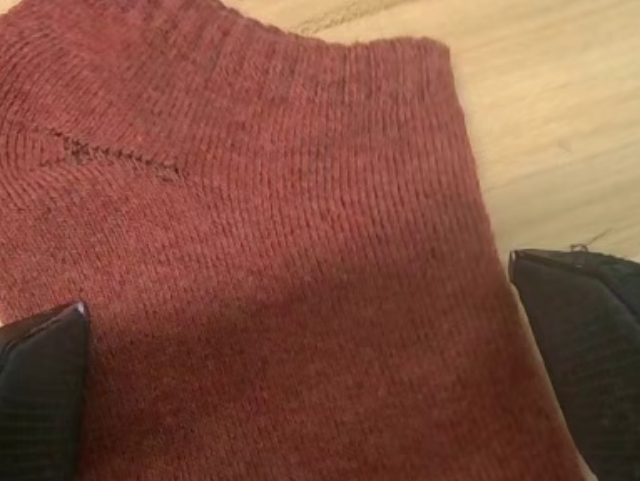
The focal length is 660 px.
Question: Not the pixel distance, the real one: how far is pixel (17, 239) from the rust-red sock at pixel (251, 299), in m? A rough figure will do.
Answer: That's roughly 0.04 meters.

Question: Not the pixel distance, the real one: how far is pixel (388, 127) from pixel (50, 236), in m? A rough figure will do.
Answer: That's roughly 0.06 meters.

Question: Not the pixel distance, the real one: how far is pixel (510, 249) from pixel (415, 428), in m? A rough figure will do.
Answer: That's roughly 0.04 meters.

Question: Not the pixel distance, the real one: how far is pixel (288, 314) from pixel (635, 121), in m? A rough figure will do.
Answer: That's roughly 0.08 meters.

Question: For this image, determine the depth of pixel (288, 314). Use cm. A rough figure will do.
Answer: The depth is 10 centimeters.

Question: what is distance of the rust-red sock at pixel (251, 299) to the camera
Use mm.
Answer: 103 millimeters from the camera.

